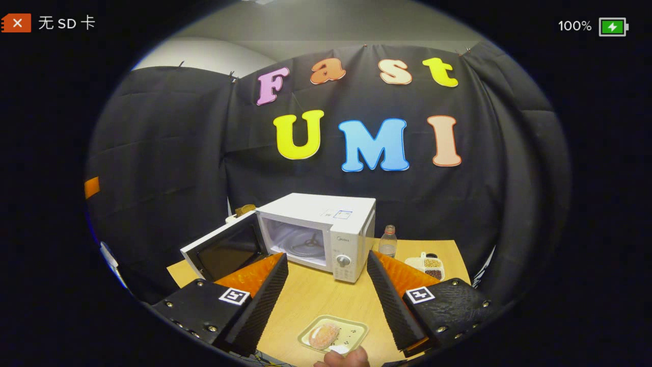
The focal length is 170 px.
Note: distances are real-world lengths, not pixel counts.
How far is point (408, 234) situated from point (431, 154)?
0.44 m

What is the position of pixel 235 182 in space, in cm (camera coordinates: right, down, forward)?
(-63.9, -3.4, 100.8)

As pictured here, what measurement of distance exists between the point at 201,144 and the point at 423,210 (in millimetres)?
1489

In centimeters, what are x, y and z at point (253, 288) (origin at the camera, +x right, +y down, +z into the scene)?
(-4.7, 7.4, 7.8)

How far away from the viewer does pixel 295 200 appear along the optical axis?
647mm

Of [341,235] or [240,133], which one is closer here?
[341,235]

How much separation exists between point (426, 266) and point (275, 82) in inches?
50.72

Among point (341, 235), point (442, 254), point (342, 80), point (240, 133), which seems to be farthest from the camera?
point (240, 133)

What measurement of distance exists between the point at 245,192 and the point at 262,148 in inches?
14.38

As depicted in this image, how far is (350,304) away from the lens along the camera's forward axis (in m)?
0.35

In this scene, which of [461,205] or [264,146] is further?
[264,146]

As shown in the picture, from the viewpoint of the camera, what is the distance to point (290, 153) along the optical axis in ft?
2.72

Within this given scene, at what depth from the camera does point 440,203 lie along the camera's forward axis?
613mm

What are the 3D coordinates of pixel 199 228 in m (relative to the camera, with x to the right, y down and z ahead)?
(-1.011, 0.375, 0.968)

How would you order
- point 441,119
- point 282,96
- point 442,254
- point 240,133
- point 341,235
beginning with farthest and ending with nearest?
1. point 240,133
2. point 282,96
3. point 441,119
4. point 442,254
5. point 341,235

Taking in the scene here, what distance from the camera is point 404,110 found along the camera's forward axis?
24.05 inches

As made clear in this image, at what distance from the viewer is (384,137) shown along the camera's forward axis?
2.176 feet

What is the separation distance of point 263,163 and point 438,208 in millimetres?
972

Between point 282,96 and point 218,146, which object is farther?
point 218,146

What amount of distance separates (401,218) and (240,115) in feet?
3.99

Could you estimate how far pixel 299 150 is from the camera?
80.7cm

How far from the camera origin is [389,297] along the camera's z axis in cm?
7.5

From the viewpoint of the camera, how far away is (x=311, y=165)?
2.633 feet
